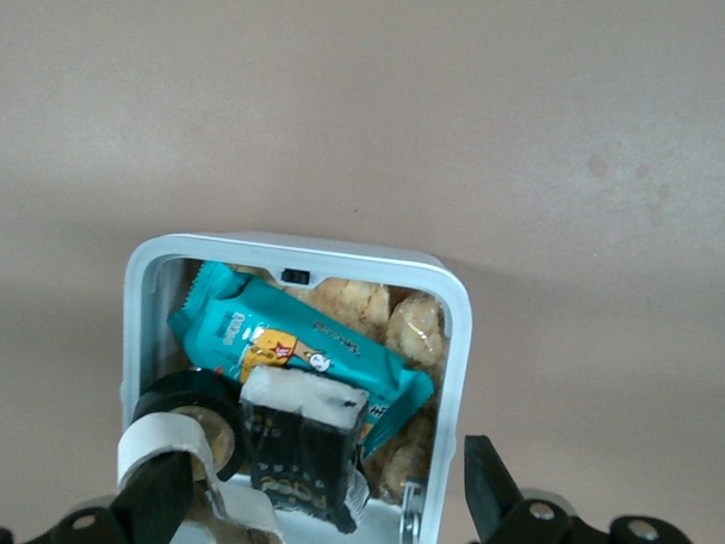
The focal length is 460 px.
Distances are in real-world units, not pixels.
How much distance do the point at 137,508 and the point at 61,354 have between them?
11.37 inches

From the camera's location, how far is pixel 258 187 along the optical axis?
1.015 ft

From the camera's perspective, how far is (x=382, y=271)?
18.4cm

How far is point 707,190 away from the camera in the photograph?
10.93 inches

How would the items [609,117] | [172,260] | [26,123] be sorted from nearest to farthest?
1. [172,260]
2. [609,117]
3. [26,123]

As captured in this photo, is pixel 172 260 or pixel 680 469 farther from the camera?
pixel 680 469

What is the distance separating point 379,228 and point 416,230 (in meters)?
0.02

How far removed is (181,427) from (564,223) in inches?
9.71

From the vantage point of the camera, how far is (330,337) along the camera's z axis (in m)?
0.21

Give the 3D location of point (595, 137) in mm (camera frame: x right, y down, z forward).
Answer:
(142, -82, 281)

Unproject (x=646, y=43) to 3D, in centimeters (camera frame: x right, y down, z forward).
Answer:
(16.7, -13.4, 27.1)

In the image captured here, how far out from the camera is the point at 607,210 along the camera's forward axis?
286 millimetres

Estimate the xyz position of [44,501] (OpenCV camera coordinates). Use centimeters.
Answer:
(-25.6, 18.5, 36.5)

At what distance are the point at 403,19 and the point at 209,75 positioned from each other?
0.428 ft

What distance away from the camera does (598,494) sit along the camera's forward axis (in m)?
0.31

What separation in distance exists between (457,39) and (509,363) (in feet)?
0.68

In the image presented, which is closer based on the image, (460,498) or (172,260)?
(172,260)

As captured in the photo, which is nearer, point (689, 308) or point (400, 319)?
point (400, 319)

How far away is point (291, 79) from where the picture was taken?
297mm

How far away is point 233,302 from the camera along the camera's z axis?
197 mm

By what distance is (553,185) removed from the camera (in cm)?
28.7

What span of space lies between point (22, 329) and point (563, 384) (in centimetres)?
39.5

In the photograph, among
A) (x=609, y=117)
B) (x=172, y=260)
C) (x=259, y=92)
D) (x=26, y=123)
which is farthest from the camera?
(x=26, y=123)
